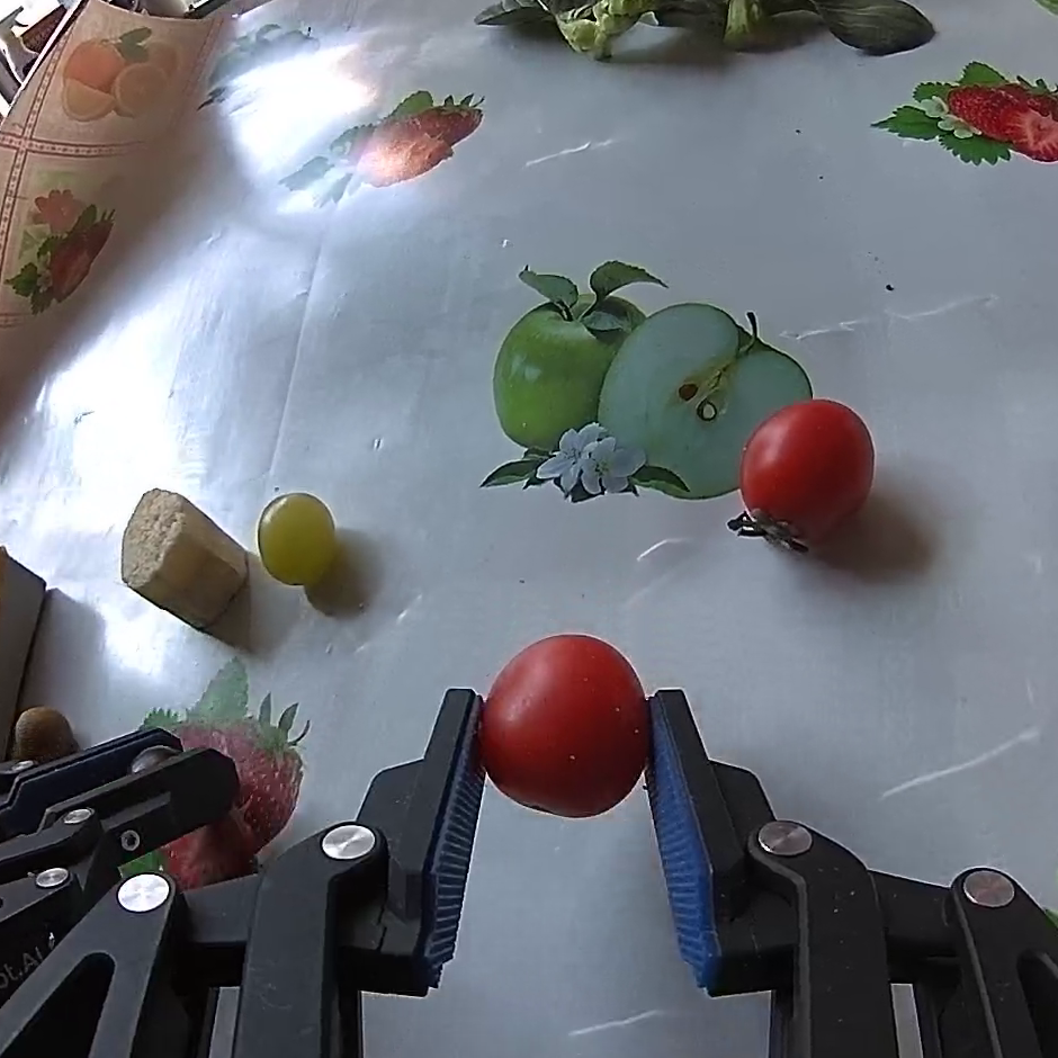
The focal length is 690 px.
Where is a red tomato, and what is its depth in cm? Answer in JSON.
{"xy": [563, 729], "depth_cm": 10.7}
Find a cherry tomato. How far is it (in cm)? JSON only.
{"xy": [807, 460], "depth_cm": 14.0}
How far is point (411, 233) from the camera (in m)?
0.239
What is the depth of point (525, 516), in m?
0.183
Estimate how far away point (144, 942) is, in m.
0.056
